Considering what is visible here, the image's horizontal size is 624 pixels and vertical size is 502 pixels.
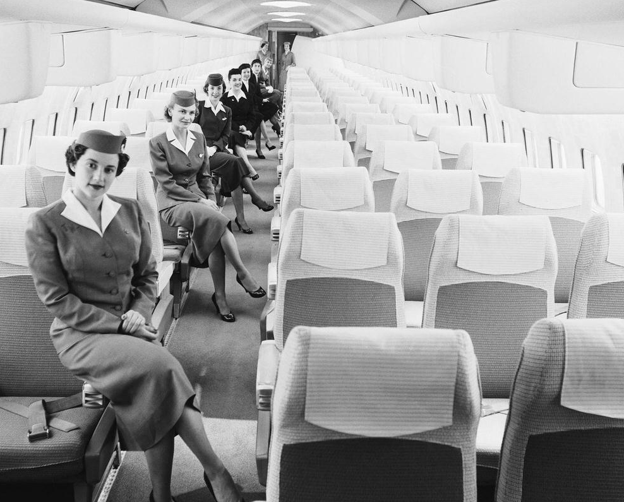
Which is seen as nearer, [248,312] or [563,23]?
[563,23]

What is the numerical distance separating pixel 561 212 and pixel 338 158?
6.35 feet

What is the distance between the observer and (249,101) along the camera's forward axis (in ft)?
38.8

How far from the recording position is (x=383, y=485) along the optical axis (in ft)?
6.44

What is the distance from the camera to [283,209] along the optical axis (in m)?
4.67

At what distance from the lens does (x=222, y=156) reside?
27.2 feet

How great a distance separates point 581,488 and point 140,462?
246cm

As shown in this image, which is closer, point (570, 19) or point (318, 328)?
point (318, 328)

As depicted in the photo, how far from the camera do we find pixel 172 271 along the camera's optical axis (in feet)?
15.4

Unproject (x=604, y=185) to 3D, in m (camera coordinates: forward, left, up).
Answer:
(6.17, -2.55, 0.57)

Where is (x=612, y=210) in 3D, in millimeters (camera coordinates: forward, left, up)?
(6171, -2612, 354)

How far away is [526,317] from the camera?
11.2 ft

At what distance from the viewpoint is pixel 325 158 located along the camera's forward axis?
5.88 meters

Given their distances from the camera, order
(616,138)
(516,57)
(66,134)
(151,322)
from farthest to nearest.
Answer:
(66,134), (616,138), (516,57), (151,322)

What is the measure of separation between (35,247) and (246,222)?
6.15m

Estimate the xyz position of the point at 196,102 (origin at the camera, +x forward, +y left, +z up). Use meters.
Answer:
(6.15, 1.01, 1.30)

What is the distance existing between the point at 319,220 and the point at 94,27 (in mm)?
3233

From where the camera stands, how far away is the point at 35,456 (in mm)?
2910

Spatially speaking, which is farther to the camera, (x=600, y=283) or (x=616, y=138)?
(x=616, y=138)

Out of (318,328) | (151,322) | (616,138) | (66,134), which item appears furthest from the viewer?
(66,134)

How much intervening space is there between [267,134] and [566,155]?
11961 mm

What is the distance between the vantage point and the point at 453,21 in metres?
4.67

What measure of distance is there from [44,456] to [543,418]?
2002 millimetres
